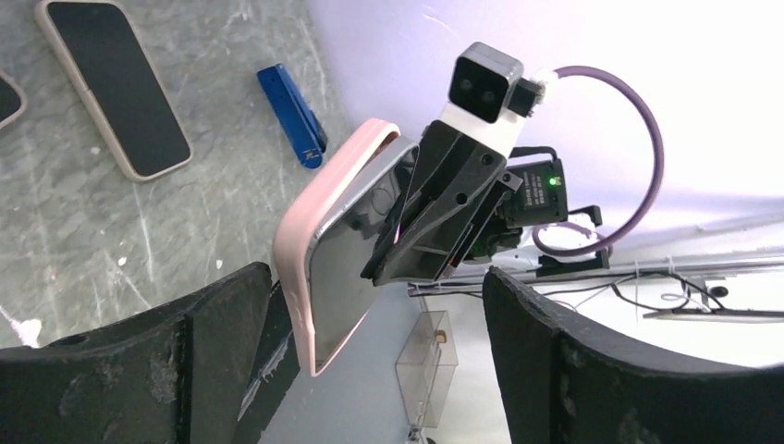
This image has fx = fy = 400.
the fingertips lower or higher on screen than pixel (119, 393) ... higher
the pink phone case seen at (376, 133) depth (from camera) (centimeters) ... 14.8
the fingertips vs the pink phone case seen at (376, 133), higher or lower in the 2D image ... lower
